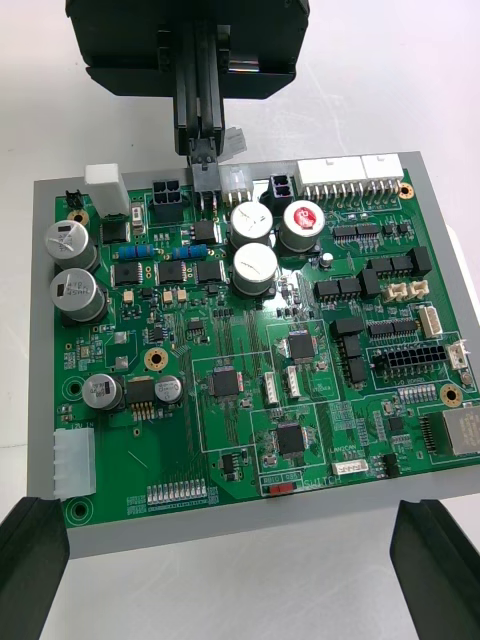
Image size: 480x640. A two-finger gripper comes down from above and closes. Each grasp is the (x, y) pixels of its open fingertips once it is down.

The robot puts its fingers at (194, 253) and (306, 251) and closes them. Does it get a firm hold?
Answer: No

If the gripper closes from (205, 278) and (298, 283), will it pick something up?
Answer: Yes

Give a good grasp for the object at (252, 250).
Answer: [[232, 188], [260, 329]]

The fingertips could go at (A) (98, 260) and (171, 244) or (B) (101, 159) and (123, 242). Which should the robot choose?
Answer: B

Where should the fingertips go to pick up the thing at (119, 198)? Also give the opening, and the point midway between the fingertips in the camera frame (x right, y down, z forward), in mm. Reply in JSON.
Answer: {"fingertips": [[65, 211], [155, 188]], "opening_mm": 40, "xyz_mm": [-55, -54, 173]}

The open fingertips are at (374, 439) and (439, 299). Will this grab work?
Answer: No

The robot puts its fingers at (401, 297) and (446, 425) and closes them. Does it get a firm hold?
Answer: No

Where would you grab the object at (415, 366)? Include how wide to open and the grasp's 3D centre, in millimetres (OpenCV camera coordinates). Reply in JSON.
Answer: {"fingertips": [[401, 330], [417, 393]], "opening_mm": 27, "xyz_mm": [72, 16, 162]}

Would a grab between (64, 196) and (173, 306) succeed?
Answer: No

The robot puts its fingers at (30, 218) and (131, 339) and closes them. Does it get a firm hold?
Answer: Yes

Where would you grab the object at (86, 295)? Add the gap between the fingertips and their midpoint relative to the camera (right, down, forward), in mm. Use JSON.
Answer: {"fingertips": [[32, 285], [128, 266]], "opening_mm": 40, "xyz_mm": [-64, -19, 164]}

